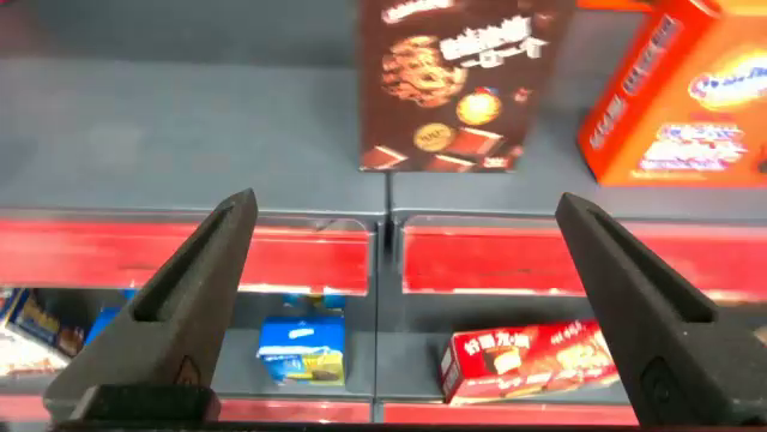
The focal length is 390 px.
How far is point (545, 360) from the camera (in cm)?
45.0
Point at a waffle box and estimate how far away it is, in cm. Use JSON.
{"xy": [512, 361], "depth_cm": 44.7}
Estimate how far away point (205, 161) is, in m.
0.226
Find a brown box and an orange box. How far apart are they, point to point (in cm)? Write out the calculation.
Brown box: at (457, 54), depth: about 16.7 cm
Orange box: at (675, 132), depth: about 19.0 cm
Gap in the image plane: about 11.5 cm
Depth gap = 19.0 - 16.7 = 2.3 cm
Distance = sqrt(gap in the image plane^2 + depth gap^2) = sqrt(11.5^2 + 2.3^2) = 11.7 cm
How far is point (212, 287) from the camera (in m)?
0.088
